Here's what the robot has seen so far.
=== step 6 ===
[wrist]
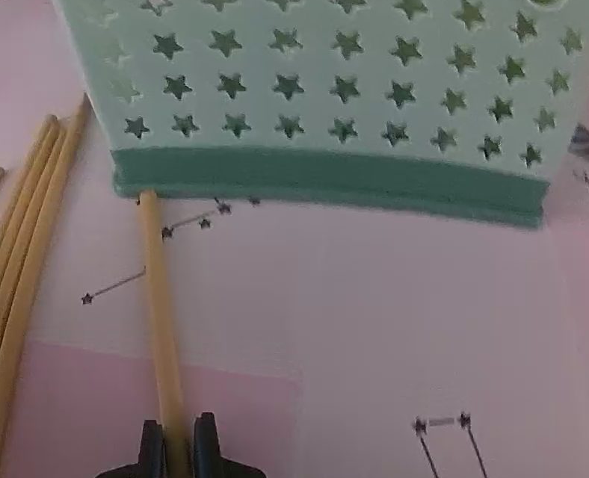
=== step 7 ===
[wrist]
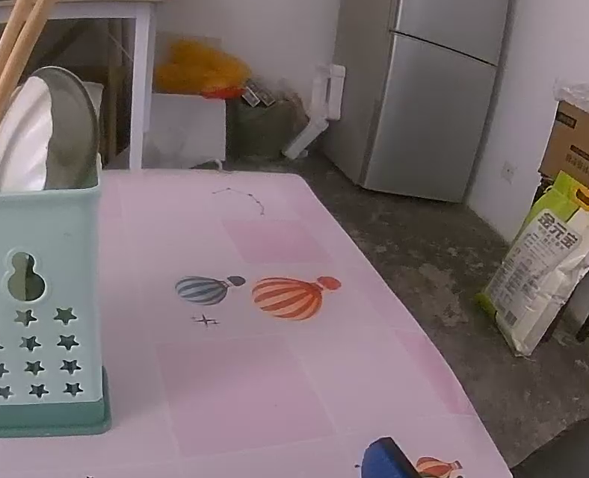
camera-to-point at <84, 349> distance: 7.6 inches
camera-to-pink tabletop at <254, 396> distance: 10.7 inches
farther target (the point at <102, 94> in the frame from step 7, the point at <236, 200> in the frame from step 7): the point at <102, 94> in the frame from step 7
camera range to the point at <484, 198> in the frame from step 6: 6.8 inches
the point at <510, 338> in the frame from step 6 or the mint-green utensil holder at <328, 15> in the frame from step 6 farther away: the point at <510, 338> in the frame from step 6
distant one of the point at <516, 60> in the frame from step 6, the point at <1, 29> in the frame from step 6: the point at <1, 29> in the frame from step 6
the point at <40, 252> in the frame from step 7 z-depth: 6.4 inches
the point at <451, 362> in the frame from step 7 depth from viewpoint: 44.8 inches
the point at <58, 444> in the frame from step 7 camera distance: 8.0 inches
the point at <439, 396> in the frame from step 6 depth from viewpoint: 5.1 inches
